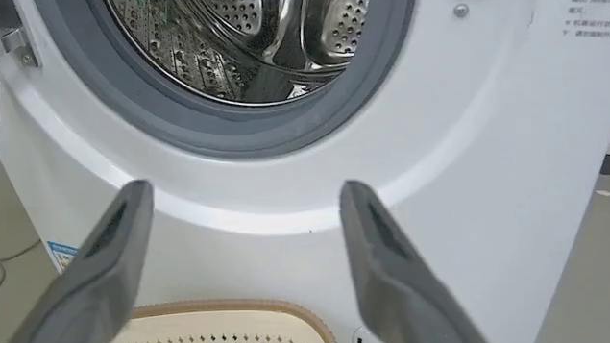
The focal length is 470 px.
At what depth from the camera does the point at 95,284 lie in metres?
0.077

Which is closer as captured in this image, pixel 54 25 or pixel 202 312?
pixel 54 25

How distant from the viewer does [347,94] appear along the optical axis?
38.0 cm

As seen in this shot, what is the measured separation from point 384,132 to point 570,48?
138mm

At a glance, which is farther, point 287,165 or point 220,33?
point 220,33

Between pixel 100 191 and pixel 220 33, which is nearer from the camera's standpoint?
pixel 100 191

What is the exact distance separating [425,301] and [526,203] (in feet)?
1.075

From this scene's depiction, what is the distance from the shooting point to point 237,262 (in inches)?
20.40

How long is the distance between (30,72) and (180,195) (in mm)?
205

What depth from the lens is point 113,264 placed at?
82 mm

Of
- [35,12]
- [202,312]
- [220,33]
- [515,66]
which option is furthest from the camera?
[220,33]

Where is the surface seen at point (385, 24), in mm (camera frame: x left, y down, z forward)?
(-56, -103, 340)

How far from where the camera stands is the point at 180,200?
1.658 feet

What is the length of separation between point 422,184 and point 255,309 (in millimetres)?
233

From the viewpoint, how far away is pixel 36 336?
6.6 centimetres

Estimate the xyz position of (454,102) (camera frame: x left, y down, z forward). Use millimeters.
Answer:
(-108, -51, 362)

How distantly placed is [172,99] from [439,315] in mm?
446

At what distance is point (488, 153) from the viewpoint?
36.1 centimetres

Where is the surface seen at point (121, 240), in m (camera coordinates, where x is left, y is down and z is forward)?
(0.035, 0.013, 0.088)

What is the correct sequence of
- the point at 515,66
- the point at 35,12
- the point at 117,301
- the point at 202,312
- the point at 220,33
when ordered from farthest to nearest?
the point at 220,33 > the point at 202,312 > the point at 35,12 > the point at 515,66 > the point at 117,301

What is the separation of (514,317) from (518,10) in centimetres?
27.8

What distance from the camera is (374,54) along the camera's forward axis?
0.354 m

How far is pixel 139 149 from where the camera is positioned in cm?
48.4
